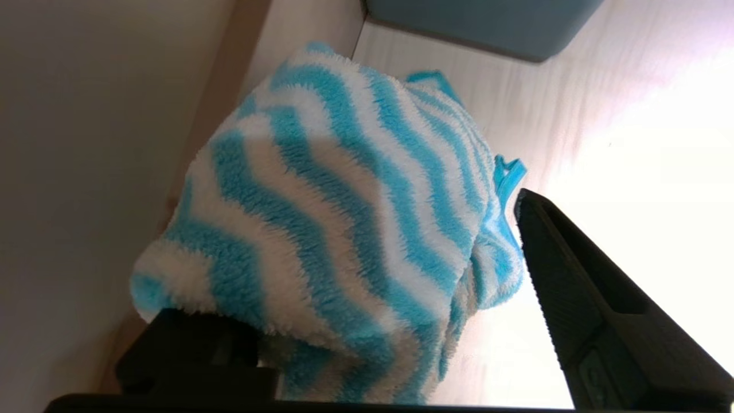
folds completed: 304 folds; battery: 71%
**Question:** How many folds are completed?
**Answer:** 304 folds have been completed.

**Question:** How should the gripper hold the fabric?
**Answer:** Pinch a fold firmly.

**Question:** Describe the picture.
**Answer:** A crumpled blue and white striped towel is by the black gripper, above a pale wood-grain surface, with part of a grey-blue object at the top.

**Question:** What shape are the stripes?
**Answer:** The stripes are wavy, zigzag-like bands.

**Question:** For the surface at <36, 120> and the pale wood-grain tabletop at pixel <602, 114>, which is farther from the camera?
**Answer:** pale wood-grain tabletop at pixel <602, 114>

